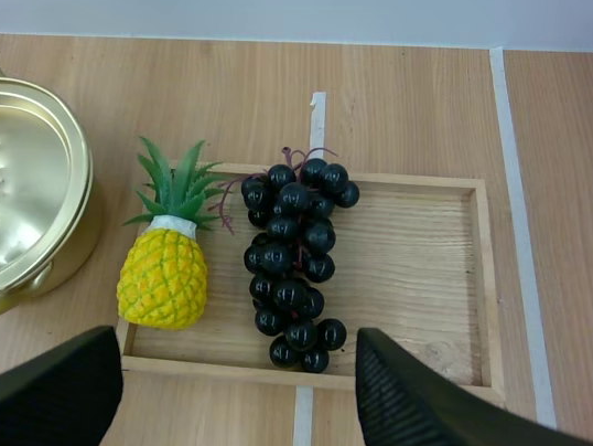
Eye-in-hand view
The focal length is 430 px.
How much distance separates the camera from the grapes @ (293, 258)?
0.281 m
Compare the depth of the spot at (485, 255) and the spot at (556, 42); which is closer to the camera?
The spot at (485, 255)
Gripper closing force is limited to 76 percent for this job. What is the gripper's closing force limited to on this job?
The gripper's closing force is limited to 76 percent.
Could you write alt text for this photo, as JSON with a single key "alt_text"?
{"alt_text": "A toy pineapple and a bunch of dark grapes on a wooden tray, with a gold-colored pot to the left and dark gripper fingers in the foreground."}
how far away is the spot at (322, 85) from the tray @ (416, 282)
0.196 m
Give the depth of the tray @ (416, 282) relative to the camera.
0.318 m
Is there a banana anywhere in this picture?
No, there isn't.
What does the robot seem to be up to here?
Probably picking up or placing toy fruit
